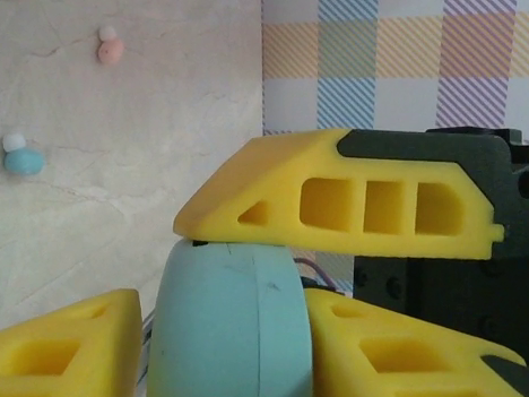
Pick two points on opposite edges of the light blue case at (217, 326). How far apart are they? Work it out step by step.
Physical size ≈ 2.5 cm
Endpoints: (154, 326), (309, 326)
Size in pixels = 309 − 154 = 155 px
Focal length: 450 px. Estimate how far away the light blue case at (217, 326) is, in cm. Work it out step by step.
Distance = focal length × physical size ÷ size in pixels = 450 × 2.5 ÷ 155 = 7.3 cm
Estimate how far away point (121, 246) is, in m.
0.354
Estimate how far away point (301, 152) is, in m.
0.089
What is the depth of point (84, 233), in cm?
30.9
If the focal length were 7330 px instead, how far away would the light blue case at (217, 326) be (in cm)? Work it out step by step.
Distance = focal length × physical size ÷ size in pixels = 7330 × 2.5 ÷ 155 = 118.2 cm
